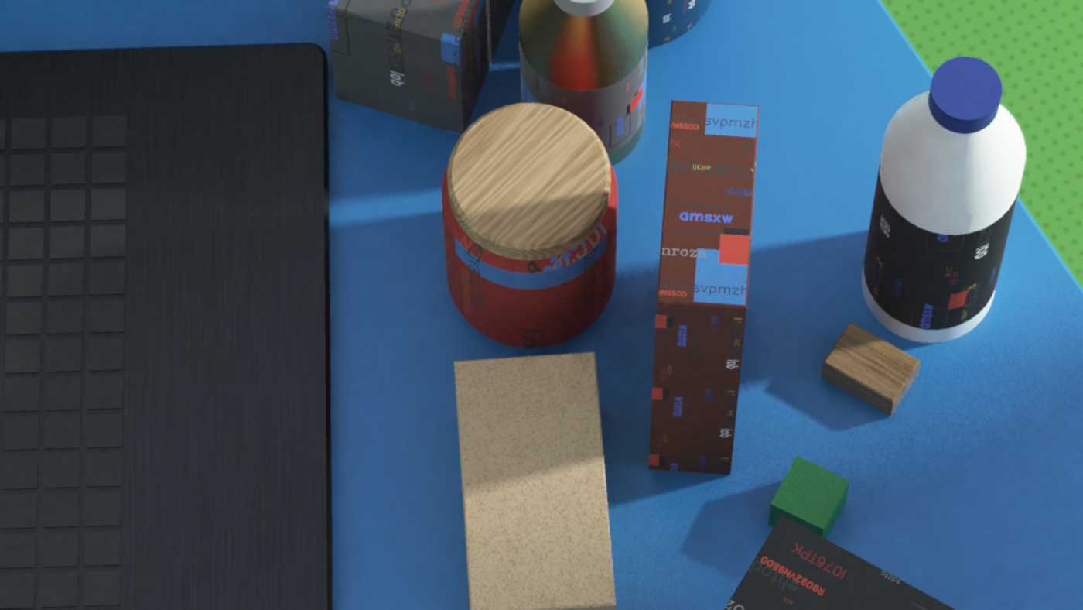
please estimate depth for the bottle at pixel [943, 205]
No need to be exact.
Approximately 1.7 m
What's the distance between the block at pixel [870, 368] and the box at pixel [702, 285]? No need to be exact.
Approximately 0.2 m
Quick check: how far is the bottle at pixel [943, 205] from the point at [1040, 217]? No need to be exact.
Approximately 1.1 m
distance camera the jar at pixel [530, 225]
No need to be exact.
Approximately 1.7 m
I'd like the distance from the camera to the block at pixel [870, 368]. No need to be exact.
Approximately 1.8 m
